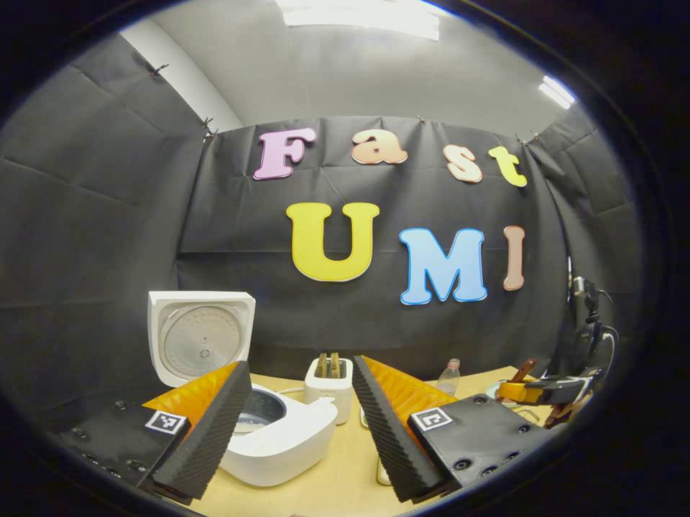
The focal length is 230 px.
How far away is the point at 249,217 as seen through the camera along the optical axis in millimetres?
904

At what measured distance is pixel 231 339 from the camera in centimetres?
48.1

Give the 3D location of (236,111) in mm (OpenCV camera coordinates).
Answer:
(-1252, -2178, 2121)

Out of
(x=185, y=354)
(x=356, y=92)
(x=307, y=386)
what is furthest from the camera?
(x=356, y=92)

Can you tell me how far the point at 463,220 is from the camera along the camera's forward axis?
886 millimetres

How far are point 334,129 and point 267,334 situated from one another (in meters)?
1.144

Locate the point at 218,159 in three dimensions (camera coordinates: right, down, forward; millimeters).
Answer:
(-659, -629, 1006)

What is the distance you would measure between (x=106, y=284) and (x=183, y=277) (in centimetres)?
40.7

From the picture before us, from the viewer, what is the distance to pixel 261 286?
2.782 feet

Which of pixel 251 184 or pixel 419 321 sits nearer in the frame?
pixel 419 321

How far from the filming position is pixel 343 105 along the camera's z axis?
2.079 m

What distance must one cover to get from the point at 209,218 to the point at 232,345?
72.3 cm

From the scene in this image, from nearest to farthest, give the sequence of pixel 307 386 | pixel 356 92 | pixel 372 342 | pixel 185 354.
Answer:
pixel 185 354 → pixel 307 386 → pixel 372 342 → pixel 356 92

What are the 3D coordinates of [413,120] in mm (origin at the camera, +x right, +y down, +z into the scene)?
(418, -839, 1004)

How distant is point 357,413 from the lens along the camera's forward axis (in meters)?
0.566

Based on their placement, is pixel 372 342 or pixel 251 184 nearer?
pixel 372 342

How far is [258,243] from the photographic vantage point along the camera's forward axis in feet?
2.877

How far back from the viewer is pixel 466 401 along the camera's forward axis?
0.074 m

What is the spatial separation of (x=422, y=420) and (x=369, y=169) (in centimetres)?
101.4

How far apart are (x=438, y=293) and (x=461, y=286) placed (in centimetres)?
11.1

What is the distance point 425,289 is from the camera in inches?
33.19

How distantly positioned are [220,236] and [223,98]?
2455 millimetres

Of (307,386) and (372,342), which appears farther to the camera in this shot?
(372,342)
